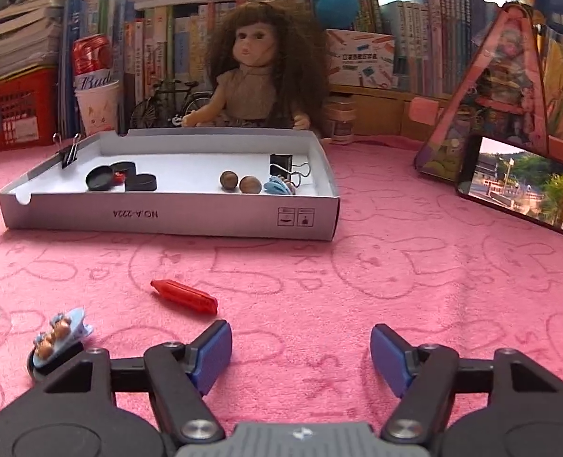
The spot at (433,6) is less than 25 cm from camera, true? no
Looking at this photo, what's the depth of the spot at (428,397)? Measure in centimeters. The depth is 6.4 cm.
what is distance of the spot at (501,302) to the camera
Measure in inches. 8.0 in from the camera.
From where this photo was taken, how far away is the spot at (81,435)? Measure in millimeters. Around 48 mm.
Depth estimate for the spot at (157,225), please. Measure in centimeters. Roughly 25.7 cm from the viewpoint.
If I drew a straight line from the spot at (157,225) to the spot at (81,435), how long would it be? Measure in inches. My estimate is 8.7 in.
